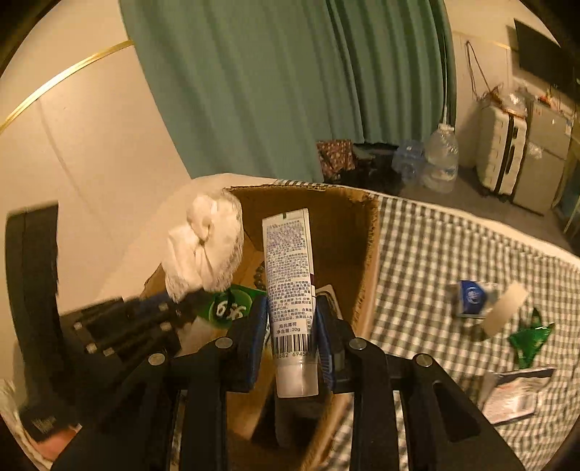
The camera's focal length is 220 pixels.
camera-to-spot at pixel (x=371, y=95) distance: 1437 millimetres
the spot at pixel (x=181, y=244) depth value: 154 millimetres
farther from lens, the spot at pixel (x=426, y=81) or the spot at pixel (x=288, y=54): the spot at pixel (x=426, y=81)
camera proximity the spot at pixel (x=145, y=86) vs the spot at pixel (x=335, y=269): the spot at pixel (x=335, y=269)
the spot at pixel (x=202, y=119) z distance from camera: 662 millimetres
